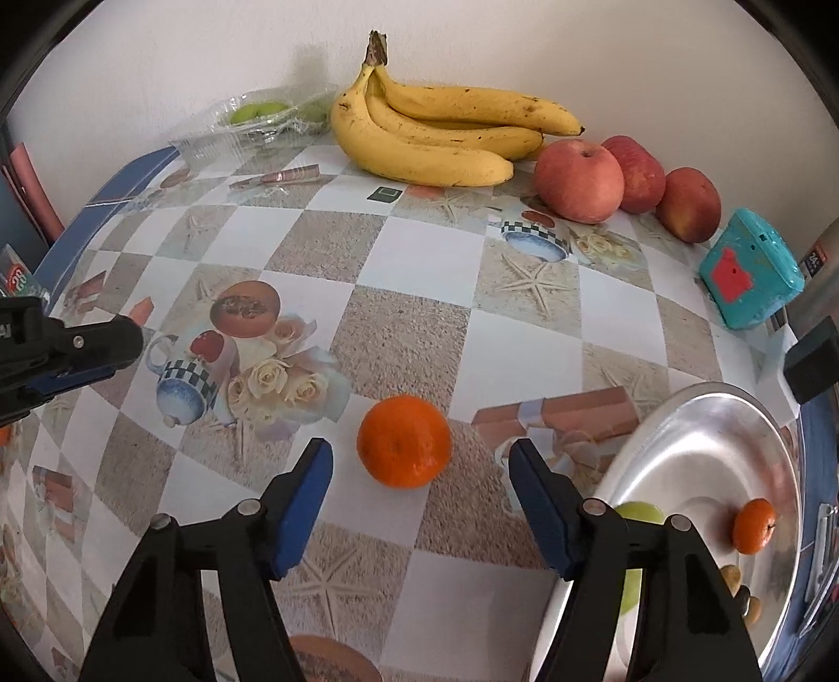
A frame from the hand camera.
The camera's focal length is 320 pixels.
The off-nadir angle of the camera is 30 deg.
